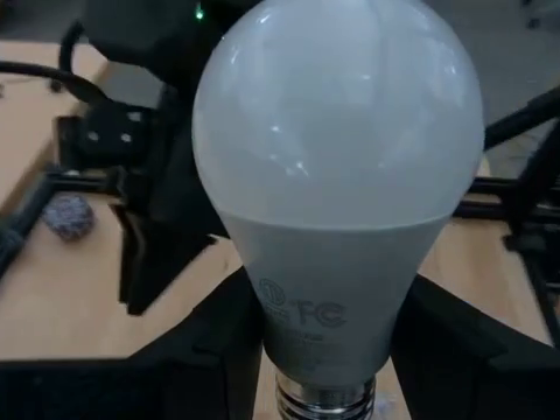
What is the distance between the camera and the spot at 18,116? 75.7 cm
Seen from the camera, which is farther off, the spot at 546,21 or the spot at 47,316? The spot at 546,21
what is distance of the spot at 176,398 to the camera 4.0 cm
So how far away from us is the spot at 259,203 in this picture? 6.0 cm
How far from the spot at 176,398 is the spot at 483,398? 4.8 cm
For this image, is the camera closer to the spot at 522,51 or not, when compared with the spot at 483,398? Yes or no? No
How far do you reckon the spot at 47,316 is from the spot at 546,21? 356.6 cm
